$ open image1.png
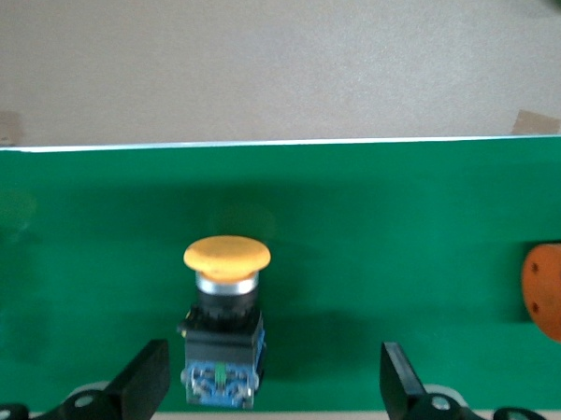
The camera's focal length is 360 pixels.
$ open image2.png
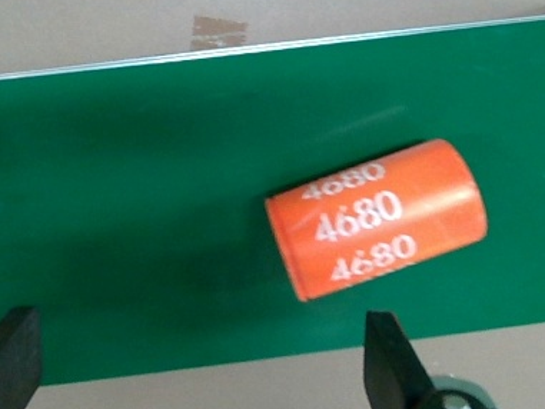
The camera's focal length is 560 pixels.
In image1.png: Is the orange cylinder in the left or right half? right
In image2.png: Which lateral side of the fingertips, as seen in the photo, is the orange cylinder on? right
